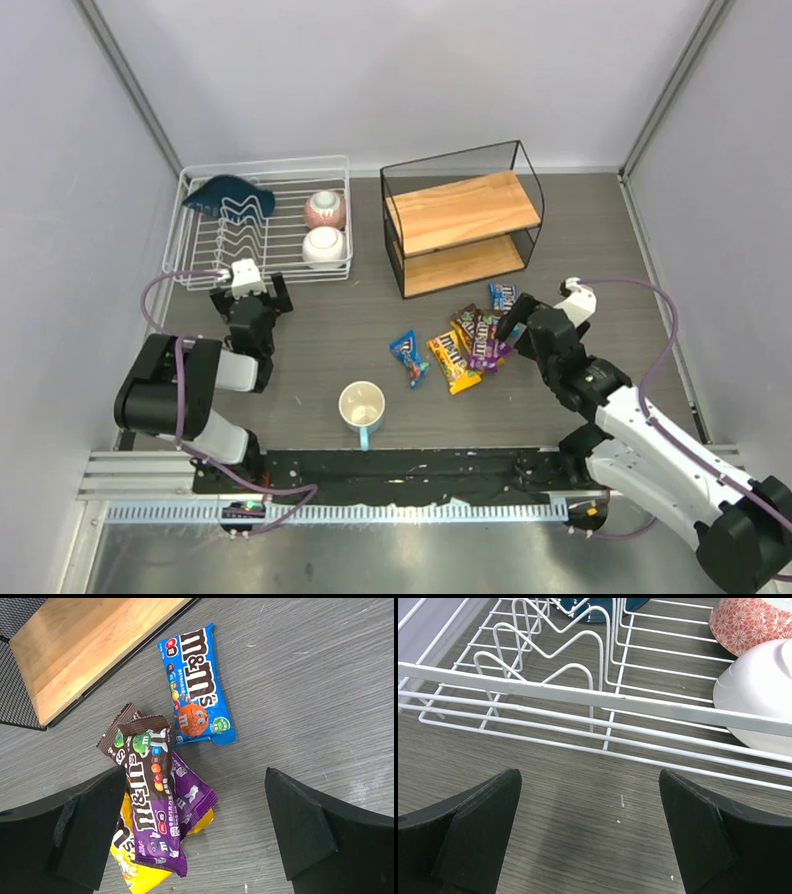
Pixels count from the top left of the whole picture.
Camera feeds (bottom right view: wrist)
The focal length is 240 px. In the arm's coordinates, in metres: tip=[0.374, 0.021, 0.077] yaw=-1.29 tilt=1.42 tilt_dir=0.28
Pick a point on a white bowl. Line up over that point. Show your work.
White bowl: at (761, 696)
Where the gripper would land: (592, 807)
Error right in the image ≈ 0.127 m
Error up in the image ≈ 0.060 m
Image right, in the arm's axes = (cos(yaw), sin(yaw)) = (cos(-1.29), sin(-1.29)) = (0.277, -0.961)
Image up, in the arm's axes = (-sin(yaw), cos(yaw)) = (0.961, 0.277)
Move = error right × image right + error up × image up = 0.127 × (0.277, -0.961) + 0.060 × (0.961, 0.277) = (0.093, -0.105) m
Target = tip + move = (0.374, 0.021) + (0.093, -0.105) = (0.467, -0.084) m
Distance to move = √(0.093² + (-0.105)²) = 0.140 m
Lined up before the move (within 0.02 m)? 0.140 ≥ 0.02, so no
